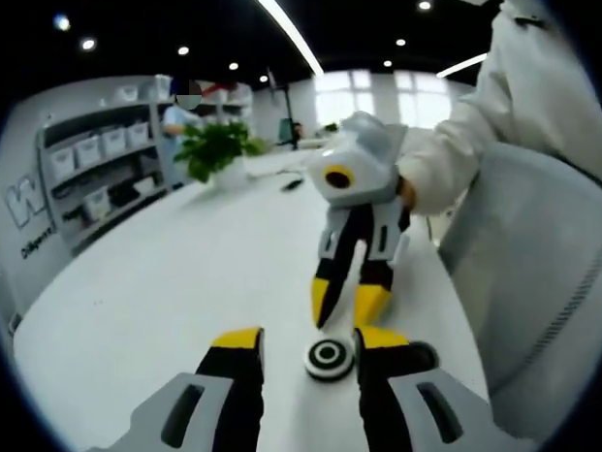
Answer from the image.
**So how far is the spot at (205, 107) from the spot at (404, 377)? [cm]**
377 cm

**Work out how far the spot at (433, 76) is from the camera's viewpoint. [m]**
3.20 m

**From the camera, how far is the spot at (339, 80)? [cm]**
387 cm

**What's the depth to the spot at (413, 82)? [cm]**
345 cm

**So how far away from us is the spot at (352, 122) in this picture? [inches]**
6 in

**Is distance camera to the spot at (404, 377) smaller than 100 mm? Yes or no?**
Yes

